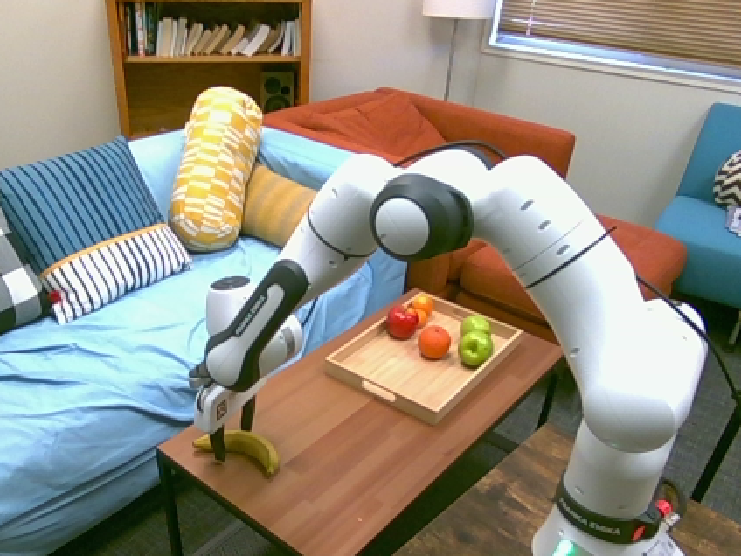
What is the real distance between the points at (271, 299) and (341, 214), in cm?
16.1
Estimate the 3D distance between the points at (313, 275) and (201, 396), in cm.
33.2
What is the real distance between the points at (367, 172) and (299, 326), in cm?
32.5
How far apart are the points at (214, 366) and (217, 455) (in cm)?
28.3
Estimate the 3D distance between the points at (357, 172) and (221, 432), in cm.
56.1
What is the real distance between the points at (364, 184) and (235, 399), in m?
0.508
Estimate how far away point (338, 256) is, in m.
0.957
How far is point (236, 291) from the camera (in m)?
1.137
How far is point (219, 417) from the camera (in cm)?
122.3
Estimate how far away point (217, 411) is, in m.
1.213
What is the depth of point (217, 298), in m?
1.145
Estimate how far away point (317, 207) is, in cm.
95.3
